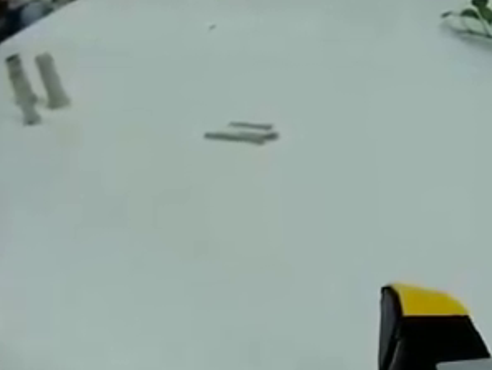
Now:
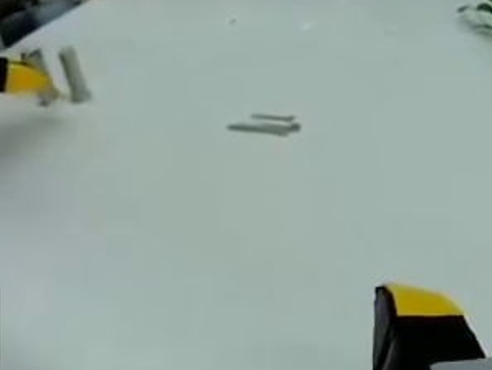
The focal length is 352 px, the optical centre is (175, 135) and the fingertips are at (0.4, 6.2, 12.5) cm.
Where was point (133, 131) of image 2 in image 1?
[111, 139]
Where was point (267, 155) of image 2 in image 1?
[248, 162]
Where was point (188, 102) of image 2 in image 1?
[166, 109]
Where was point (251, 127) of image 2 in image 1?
[228, 136]
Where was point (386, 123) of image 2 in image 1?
[368, 131]
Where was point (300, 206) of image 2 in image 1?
[280, 215]
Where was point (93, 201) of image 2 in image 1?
[71, 209]
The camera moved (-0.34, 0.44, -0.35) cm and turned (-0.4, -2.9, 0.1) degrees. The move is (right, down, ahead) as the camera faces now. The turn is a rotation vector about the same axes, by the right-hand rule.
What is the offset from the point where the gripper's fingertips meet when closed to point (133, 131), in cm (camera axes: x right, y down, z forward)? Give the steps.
In image 1: (111, 139)
Lens distortion: small
With the camera's turn undone = (111, 139) rotated by (0.4, 2.9, -0.1) degrees = (129, 137)
Parallax in y = 137 − 131 = 6 px, too small to triangulate
Depth ≈ 33.2 cm
Right of the camera = (x − centre x) × depth ÷ focal length = (133 − 175) × 33.2 ÷ 352 = -4.0 cm
Down from the camera = (y − centre y) × depth ÷ focal length = (131 − 135) × 33.2 ÷ 352 = -0.4 cm
From the fingertips = (right, down, depth) − fingertips = (-4.0, -0.4, 33.2) − (0.4, 6.2, 12.5) = (-4.4, -6.6, 20.7) cm
Between the fingers? no
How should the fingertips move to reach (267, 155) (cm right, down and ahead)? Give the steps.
In image 1: (248, 162)
Lens distortion: small
With the camera's turn undone = (248, 162) rotated by (0.4, 2.9, -0.1) degrees = (267, 160)
Parallax in y = 160 − 155 = 5 px, too small to triangulate
Depth ≈ 27.0 cm
Right of the camera ≈ 7.2 cm
Down from the camera ≈ 1.6 cm
From the fingertips = (right, down, depth) − fingertips = (7.2, 1.6, 27.0) − (0.4, 6.2, 12.5) = (6.8, -4.6, 14.5) cm
Between the fingers? no
